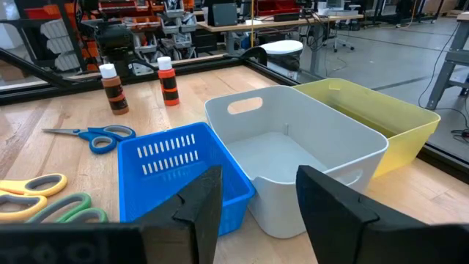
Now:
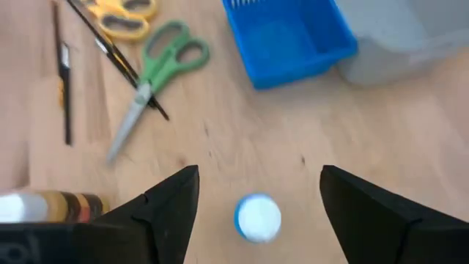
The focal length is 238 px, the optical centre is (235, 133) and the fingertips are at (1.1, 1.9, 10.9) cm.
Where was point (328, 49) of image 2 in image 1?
[234, 194]
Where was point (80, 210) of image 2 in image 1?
out of view
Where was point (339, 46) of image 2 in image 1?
[241, 189]
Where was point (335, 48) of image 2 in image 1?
[238, 191]
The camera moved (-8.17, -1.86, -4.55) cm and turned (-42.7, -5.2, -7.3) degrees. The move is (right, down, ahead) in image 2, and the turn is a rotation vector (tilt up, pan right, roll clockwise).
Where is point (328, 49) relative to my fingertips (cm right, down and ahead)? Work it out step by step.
Same point in image 1: (234, 194)
Lens distortion: small
With the camera's turn undone = (234, 194) rotated by (42.7, 5.2, 7.3) degrees = (262, 6)
Parallax in x = 262 − 328 = -66 px
Pixels from centre = 262 − 235 = 27 px
Depth = (focal length × move right − pixels from centre × move ahead) ÷ parallax = (238 × (-8.17) − 27 × (-4.55)) ÷ (-66) = (-1944.46 − (-122.85)) ÷ (-66) = -1821.61 ÷ (-66) = 27.6 cm
Right of the camera = (x − centre x) × depth ÷ focal length = (328 − 235) × 27.6 ÷ 238 = 10.8 cm
Down from the camera = (y − centre y) × depth ÷ focal length = (49 − 133) × 27.6 ÷ 238 = -9.7 cm
From the fingertips = (right, down, depth) − fingertips = (10.8, -9.7, 27.6) − (1.1, 1.9, 10.9) = (9.7, -11.6, 16.7) cm
Between the fingers? no
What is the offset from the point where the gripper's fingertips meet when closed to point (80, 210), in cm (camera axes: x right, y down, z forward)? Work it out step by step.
Same point in image 1: out of view, so can't triangulate
Depth by eye ≈ 20.3 cm
Right of the camera ≈ -13.4 cm
Down from the camera ≈ 6.6 cm
From the fingertips = (right, down, depth) − fingertips = (-13.4, 6.6, 20.3) − (1.1, 1.9, 10.9) = (-14.5, 4.7, 9.4) cm
Between the fingers? no
